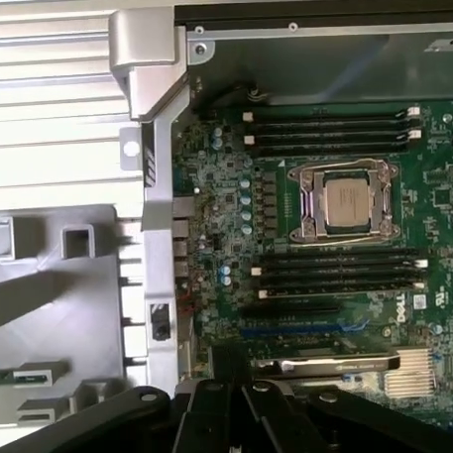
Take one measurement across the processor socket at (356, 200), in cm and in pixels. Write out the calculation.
Actual size ≈ 8.3 cm
Opposite edges: (301, 204), (391, 199)
Size in pixels = √((391 - 301)² + (204 - 199)²) = 90 px
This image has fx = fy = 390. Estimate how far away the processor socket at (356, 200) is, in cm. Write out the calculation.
Distance = focal length × actual size / size in pixels = 390 × 8.3 / 90 = 36.0 cm
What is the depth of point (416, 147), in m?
0.35
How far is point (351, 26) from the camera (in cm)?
21.2
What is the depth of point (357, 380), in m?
0.36
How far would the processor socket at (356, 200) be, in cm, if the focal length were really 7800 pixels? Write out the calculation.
Distance = focal length × actual size / size in pixels = 7800 × 8.3 / 90 = 719.3 cm
